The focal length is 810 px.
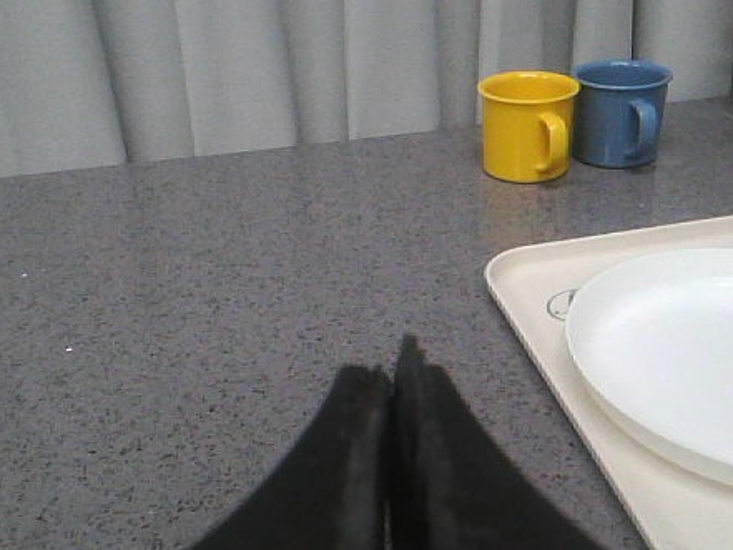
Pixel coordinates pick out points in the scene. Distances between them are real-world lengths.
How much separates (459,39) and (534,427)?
0.448 m

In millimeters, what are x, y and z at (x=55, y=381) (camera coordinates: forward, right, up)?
(439, -163, -55)

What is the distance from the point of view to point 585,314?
440 mm

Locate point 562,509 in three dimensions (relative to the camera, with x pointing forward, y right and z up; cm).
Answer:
(33.7, 8.0, -9.6)

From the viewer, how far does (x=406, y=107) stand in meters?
0.738

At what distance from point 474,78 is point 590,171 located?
6.40 inches

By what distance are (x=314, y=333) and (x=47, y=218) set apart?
277 mm

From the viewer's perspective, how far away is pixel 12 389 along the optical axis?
0.436 metres

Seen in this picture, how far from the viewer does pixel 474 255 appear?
0.536 m

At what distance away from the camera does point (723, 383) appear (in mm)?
399

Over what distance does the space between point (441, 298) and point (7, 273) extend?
0.289 metres

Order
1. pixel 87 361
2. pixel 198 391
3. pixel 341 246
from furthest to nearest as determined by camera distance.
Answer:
1. pixel 341 246
2. pixel 87 361
3. pixel 198 391

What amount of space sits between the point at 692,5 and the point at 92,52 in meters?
0.527

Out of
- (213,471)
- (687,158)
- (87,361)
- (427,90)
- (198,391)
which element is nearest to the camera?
(213,471)

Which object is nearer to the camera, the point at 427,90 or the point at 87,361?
the point at 87,361

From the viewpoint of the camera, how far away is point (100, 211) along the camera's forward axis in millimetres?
633

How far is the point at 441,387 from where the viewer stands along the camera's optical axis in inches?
4.33

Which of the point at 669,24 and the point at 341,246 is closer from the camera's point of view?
the point at 341,246

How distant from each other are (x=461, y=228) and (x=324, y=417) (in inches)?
18.76

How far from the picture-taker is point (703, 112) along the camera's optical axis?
754 millimetres

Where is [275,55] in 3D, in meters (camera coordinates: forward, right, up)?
(0.691, -0.078, 0.187)

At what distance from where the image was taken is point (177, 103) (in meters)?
0.706
